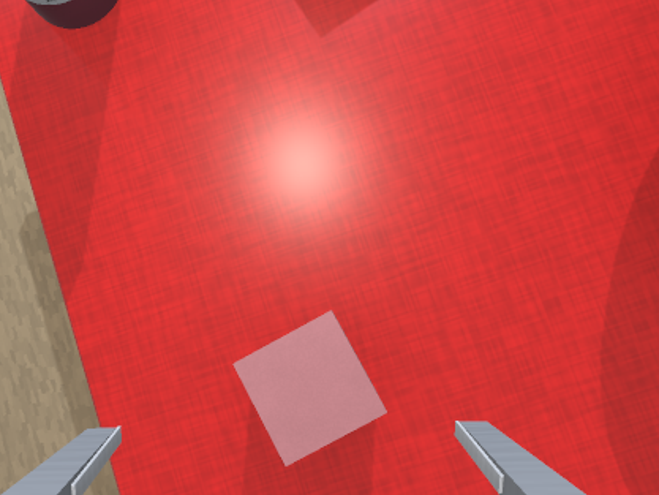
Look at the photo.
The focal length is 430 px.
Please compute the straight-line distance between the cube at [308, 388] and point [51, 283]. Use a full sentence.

The cube at [308, 388] and point [51, 283] are 94.4 centimetres apart.

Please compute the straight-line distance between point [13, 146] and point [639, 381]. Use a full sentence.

Point [13, 146] and point [639, 381] are 114.1 centimetres apart.

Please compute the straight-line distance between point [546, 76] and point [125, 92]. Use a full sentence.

Point [546, 76] and point [125, 92] are 17.4 centimetres apart.

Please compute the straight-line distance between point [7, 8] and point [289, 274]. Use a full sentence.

Point [7, 8] and point [289, 274] are 17.7 centimetres apart.

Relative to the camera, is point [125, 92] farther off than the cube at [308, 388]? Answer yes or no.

yes

